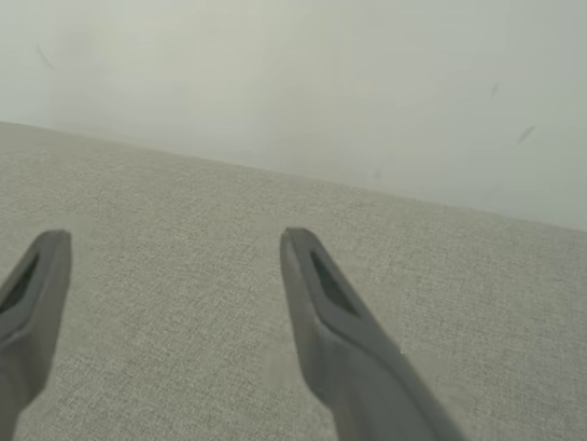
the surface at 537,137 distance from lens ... 47.8 cm
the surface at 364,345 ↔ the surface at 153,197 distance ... 30.4 cm
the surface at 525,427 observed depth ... 23.1 cm
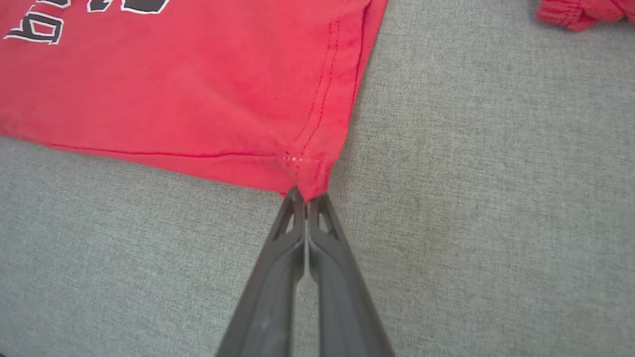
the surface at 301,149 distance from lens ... 12.5 cm
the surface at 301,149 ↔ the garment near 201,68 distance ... 8.2 cm
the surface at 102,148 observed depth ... 15.7 cm
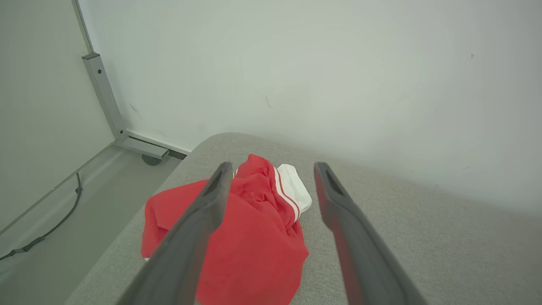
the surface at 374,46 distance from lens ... 40.0 cm
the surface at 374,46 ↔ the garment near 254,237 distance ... 41.2 cm
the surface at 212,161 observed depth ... 36.5 cm
